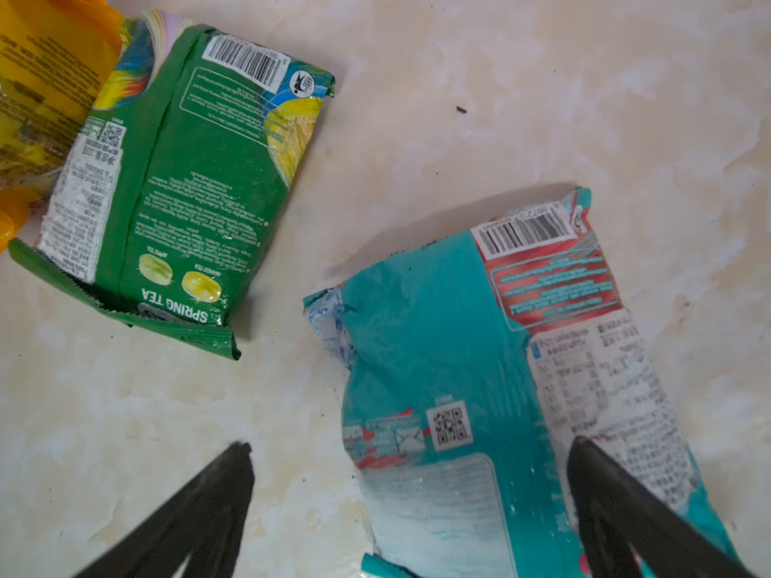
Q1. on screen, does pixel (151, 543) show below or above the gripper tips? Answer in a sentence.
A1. Pixel (151, 543) appears below the gripper tips in the camera image.

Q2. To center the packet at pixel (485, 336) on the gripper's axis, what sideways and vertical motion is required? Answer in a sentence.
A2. To center the packet at pixel (485, 336) on the tool axis, the gripper moves 2.6 centimetres to the right and 2.1 centimetres up.

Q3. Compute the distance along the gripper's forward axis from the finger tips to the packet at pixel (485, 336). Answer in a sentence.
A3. Along the gripper's pointing direction, the packet at pixel (485, 336) lies ahead of the fingertips by 2.4 centimetres.

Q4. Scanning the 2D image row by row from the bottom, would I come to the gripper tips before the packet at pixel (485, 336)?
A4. Yes.

